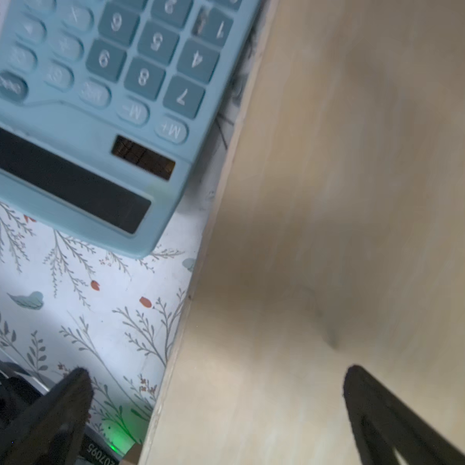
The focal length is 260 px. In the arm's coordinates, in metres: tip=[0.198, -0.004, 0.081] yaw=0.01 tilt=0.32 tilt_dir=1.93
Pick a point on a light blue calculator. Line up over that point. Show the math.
Light blue calculator: at (80, 138)
Where the gripper would land: (219, 352)
Error right in the picture ≈ -0.075 m
Error up in the picture ≈ 0.088 m
Picture right, in the arm's axes = (cos(yaw), sin(yaw)) = (cos(0.01), sin(0.01)) = (1.000, 0.010)
Picture up, in the arm's axes = (-sin(yaw), cos(yaw)) = (-0.010, 1.000)
Move = error right × picture right + error up × picture up = -0.075 × (1.000, 0.010) + 0.088 × (-0.010, 1.000) = (-0.076, 0.087) m
New position = tip + move = (0.198, -0.004) + (-0.076, 0.087) = (0.122, 0.083) m
Distance to move = √((-0.076)² + 0.087²) = 0.116 m
Lined up to begin with (within 0.02 m)? 0.116 ≥ 0.02, so no
